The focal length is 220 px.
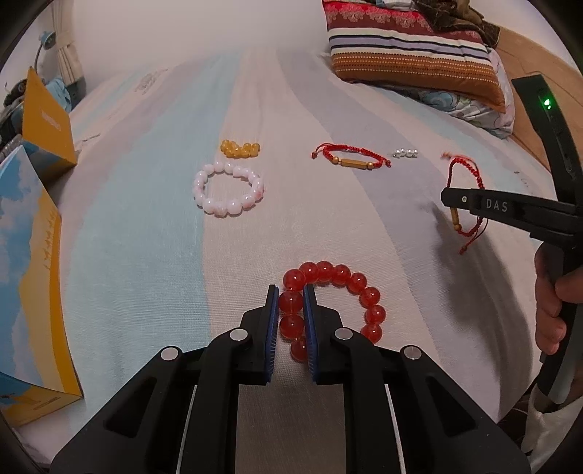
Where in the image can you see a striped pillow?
(411, 47)

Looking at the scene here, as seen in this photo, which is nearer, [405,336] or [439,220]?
[405,336]

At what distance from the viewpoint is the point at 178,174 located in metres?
0.22

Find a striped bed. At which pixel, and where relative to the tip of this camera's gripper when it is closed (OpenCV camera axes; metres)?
[146,255], offset (-0.114, -0.022, 0.022)

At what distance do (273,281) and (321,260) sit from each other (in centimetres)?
3.8

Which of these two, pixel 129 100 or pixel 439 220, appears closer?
pixel 439 220

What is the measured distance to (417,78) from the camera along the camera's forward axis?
512 millimetres

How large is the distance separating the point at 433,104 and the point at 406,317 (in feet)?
2.75

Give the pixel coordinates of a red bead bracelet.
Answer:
(342, 277)

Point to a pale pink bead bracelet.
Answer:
(229, 189)

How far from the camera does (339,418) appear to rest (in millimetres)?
96

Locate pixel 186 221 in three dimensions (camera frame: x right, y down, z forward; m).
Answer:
(-0.088, -0.016, 0.175)

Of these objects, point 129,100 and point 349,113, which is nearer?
point 349,113

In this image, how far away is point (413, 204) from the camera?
20.6 cm

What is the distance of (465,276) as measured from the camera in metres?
0.16

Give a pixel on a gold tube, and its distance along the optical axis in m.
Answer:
(354, 164), 0.232 m

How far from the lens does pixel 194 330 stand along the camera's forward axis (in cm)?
12.4

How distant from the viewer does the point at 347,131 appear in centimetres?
30.3

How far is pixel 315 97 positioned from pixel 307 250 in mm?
431

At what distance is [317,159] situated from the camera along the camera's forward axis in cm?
24.0

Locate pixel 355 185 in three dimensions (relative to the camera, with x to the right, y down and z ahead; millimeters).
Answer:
(66, -55, 215)

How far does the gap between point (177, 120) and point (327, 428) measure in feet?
1.53
